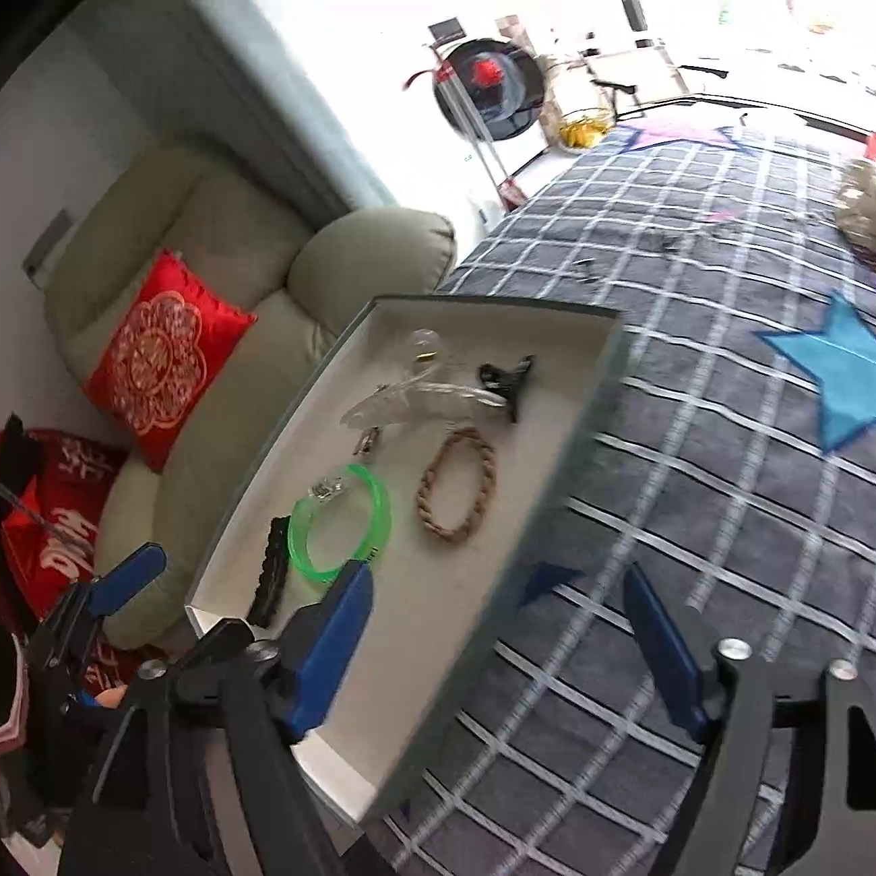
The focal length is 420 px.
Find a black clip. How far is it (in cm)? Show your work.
Position in the image: (501, 381)
Endpoints: (478, 377), (522, 389)
Size in pixels = sqrt((522 - 478)^2 + (389 - 377)^2) = 46 px
Actual size ≈ 2.6 cm
Depth = focal length * actual size / size in pixels = 420 * 2.6 / 46 = 23.7 cm
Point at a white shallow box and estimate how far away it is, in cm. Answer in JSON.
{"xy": [441, 600], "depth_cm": 19.8}
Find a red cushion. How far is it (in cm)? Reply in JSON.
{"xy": [176, 339], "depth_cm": 65.7}
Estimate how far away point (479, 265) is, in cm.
33.0
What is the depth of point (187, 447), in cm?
60.5
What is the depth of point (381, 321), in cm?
31.0
